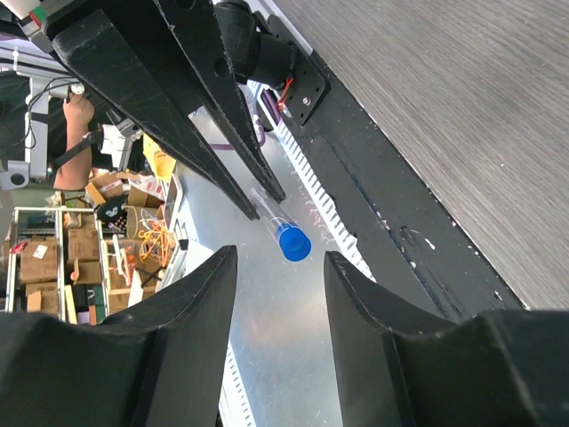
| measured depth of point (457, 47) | 30.3 centimetres |
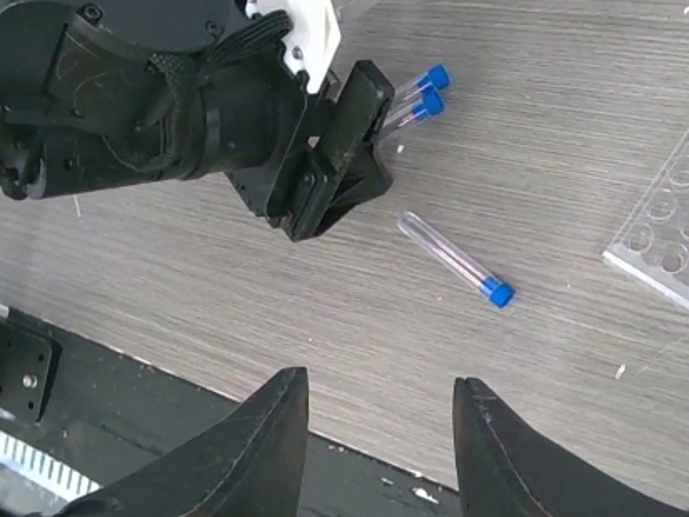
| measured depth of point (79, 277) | 53.1 centimetres |
